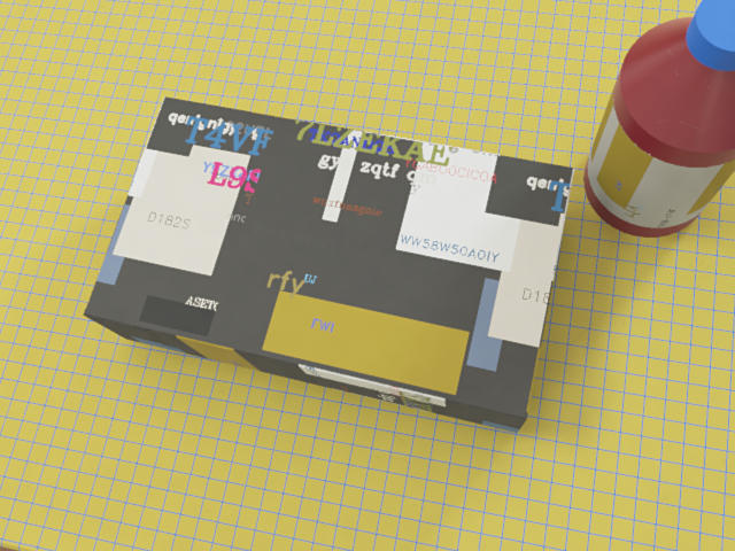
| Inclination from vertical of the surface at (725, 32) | 90° |
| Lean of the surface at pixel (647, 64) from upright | 37° |
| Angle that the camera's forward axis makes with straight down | 19° |
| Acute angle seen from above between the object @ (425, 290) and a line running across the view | 14° |
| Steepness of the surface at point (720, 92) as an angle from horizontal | 53° |
